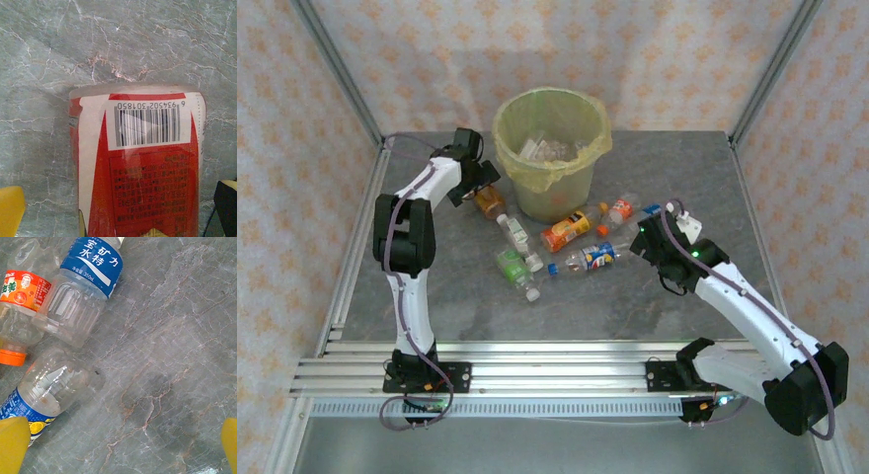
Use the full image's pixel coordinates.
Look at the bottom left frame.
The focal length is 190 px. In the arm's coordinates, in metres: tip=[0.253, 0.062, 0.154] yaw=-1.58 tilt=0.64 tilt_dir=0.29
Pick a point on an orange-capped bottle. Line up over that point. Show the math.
Orange-capped bottle: at (17, 311)
Spot straight below the gripper: (151, 401)
Offset right in the image: about -0.147 m
Offset up in the image: about 0.104 m
Image right, in the arm's axes = (cos(yaw), sin(yaw)) = (cos(-1.58), sin(-1.58)) = (-0.009, -1.000)
Image up, in the arm's axes = (-sin(yaw), cos(yaw)) = (1.000, -0.009)
Move = offset right * image right + offset up * image up = -0.147 * (-0.009, -1.000) + 0.104 * (1.000, -0.009) = (0.105, 0.146) m
Goal = tip + move = (0.253, 0.062) + (0.105, 0.146) = (0.358, 0.208) m
Distance to move = sqrt(0.105^2 + 0.146^2) = 0.180 m
Lined up before the move (within 0.02 m)? 0.180 >= 0.02, so no
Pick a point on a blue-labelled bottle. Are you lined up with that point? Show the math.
Blue-labelled bottle: at (88, 271)
Spot straight below the gripper: (151, 401)
Offset right in the image: about -0.059 m
Offset up in the image: about 0.140 m
Image right, in the arm's axes = (cos(yaw), sin(yaw)) = (cos(-1.58), sin(-1.58)) = (-0.009, -1.000)
Image up, in the arm's axes = (-sin(yaw), cos(yaw)) = (1.000, -0.009)
Move = offset right * image right + offset up * image up = -0.059 * (-0.009, -1.000) + 0.140 * (1.000, -0.009) = (0.141, 0.058) m
Goal = tip + move = (0.253, 0.062) + (0.141, 0.058) = (0.394, 0.120) m
Distance to move = sqrt(0.141^2 + 0.058^2) = 0.152 m
Lined up (within 0.02 m)? 0.152 >= 0.02, so no
